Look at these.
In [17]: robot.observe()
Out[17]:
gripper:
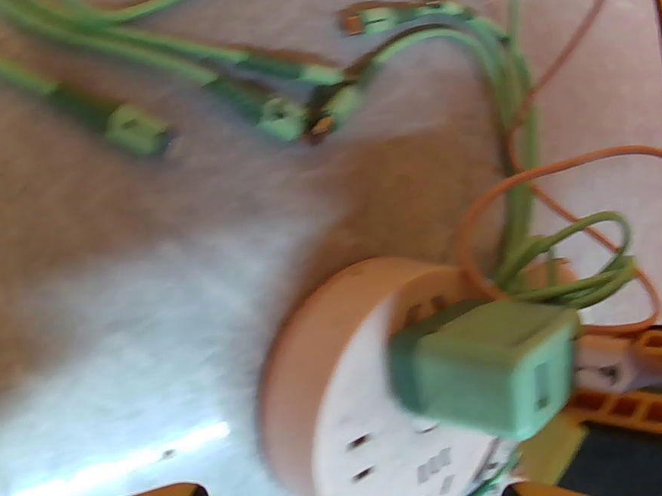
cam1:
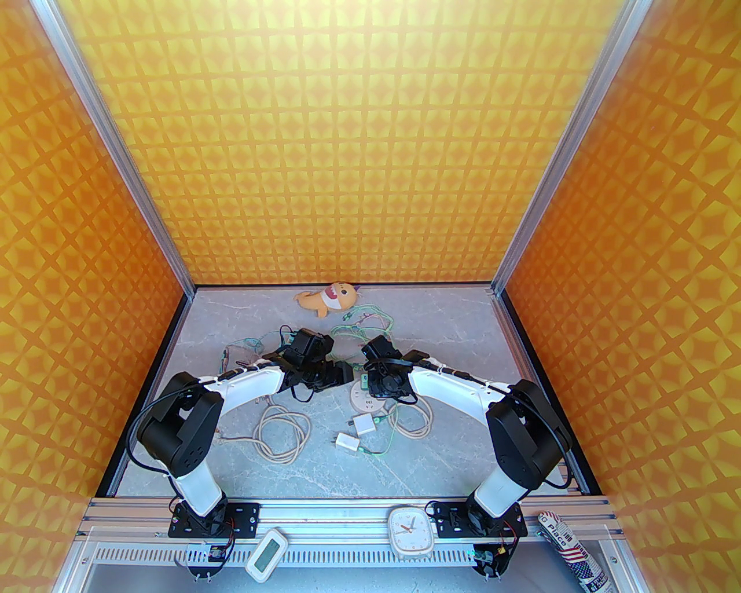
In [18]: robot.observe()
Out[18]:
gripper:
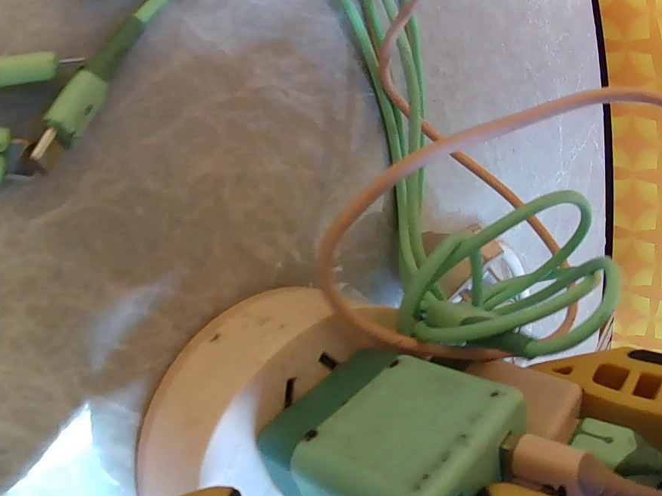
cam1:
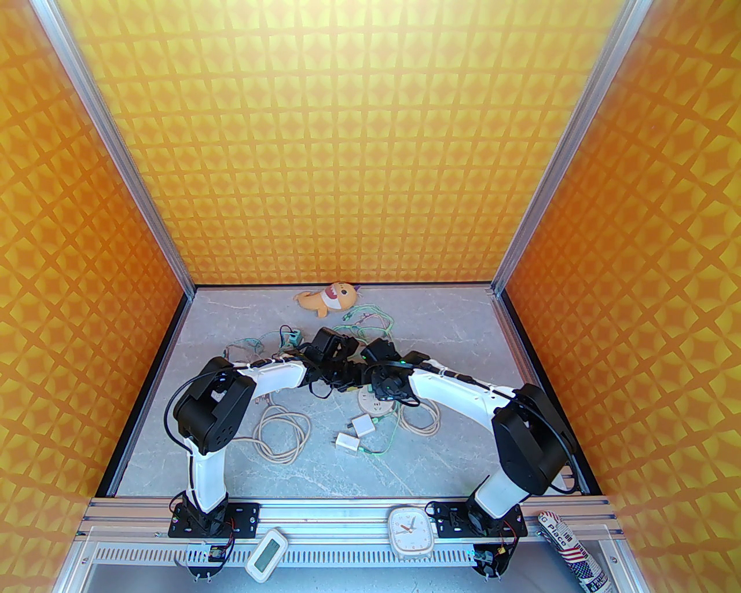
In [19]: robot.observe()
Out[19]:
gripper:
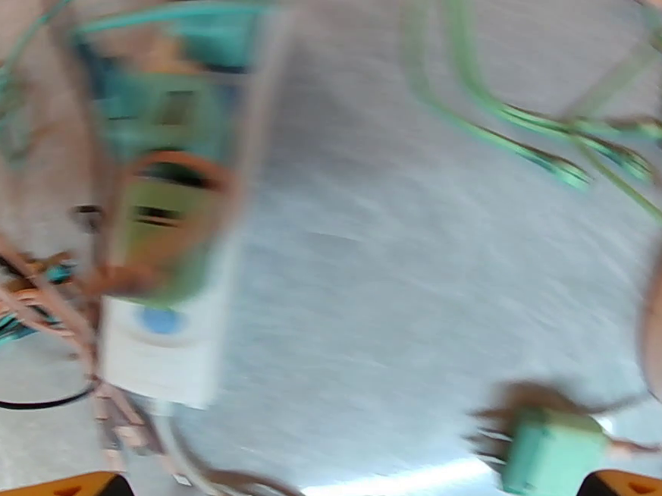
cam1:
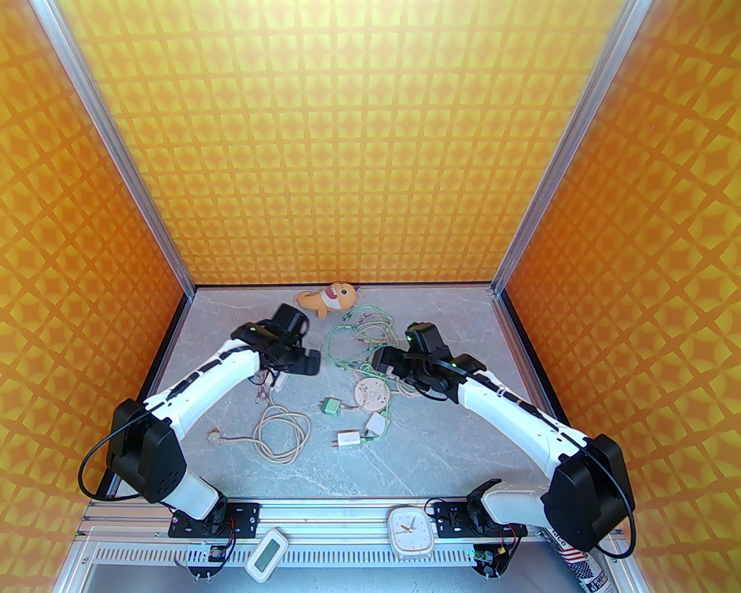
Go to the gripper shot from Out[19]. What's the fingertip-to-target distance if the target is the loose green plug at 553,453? Approximately 6.3 inches.
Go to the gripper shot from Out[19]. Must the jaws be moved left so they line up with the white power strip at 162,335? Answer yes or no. yes
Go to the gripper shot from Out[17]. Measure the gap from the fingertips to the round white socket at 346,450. Looks like 2.0 inches.
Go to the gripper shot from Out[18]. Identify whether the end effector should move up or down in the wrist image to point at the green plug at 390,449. Needs to go up.
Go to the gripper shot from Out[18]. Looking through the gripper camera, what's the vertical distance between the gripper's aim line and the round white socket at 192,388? 0.3 inches up in the tool frame.
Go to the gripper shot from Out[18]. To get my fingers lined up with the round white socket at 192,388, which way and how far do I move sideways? 1.0 inches to the left.
